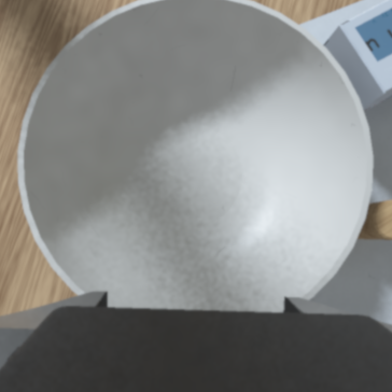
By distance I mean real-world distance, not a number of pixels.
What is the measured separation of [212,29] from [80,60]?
0.259 feet

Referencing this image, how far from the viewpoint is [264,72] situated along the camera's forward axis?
0.639ft

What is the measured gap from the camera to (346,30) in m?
0.165

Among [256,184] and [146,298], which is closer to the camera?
[146,298]

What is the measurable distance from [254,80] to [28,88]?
0.156m

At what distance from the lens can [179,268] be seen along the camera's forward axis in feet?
0.621

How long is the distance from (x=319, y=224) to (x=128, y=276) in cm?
11.2

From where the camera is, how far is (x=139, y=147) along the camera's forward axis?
0.206 metres

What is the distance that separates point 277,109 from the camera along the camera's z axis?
201mm

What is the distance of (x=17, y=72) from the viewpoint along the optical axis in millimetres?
211

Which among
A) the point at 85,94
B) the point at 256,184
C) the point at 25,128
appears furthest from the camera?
the point at 256,184

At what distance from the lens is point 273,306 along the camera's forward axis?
0.156 meters

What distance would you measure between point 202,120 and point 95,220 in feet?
0.318

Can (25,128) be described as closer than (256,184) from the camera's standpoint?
Yes

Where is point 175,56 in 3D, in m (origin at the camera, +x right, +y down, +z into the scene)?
(-0.014, -0.088, 0.195)

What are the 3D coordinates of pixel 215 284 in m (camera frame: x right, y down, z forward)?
(0.011, 0.052, 0.181)

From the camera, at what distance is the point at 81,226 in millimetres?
176
